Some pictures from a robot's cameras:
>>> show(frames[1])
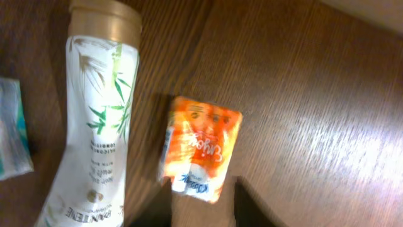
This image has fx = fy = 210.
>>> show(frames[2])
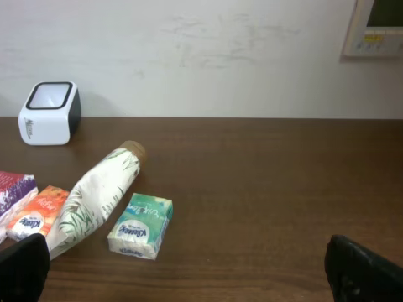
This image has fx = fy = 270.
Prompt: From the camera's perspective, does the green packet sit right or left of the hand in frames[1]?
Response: Left.

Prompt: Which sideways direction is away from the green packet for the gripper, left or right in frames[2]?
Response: Right.

